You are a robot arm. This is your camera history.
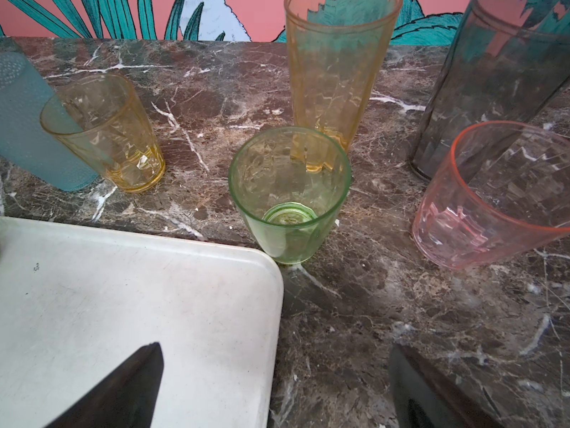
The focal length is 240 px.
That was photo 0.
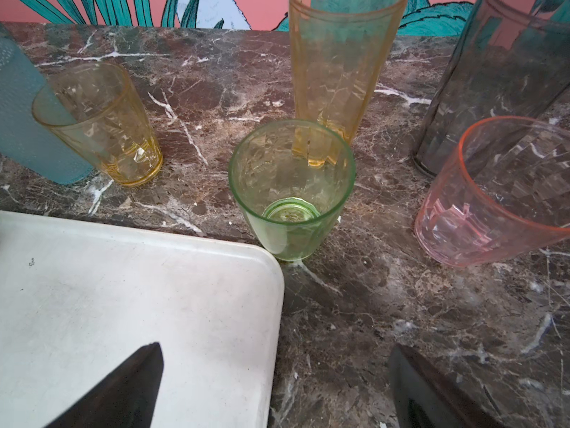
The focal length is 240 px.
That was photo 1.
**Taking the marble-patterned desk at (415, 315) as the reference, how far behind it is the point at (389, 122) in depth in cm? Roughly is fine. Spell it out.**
ten centimetres

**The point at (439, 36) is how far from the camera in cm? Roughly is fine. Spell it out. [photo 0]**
forty centimetres

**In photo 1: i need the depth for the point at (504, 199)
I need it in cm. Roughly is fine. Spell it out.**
twenty-one centimetres

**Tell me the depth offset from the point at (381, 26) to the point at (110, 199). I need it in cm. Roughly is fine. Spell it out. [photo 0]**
eleven centimetres

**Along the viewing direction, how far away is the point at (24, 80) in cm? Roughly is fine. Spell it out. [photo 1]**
twenty centimetres

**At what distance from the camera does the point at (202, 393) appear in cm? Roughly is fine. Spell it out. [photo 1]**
seventeen centimetres

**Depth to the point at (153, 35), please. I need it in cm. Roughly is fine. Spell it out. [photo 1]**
forty-two centimetres

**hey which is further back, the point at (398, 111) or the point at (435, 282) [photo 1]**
the point at (398, 111)

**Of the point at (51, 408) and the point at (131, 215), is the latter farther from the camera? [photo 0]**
yes

